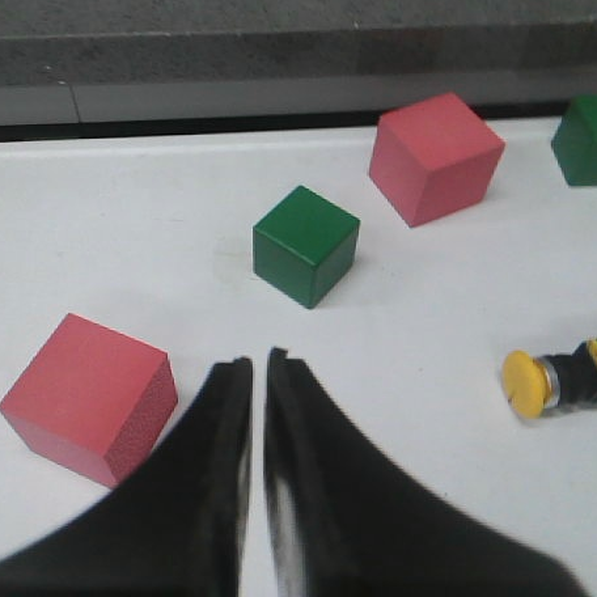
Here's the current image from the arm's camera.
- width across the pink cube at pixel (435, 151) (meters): 0.089
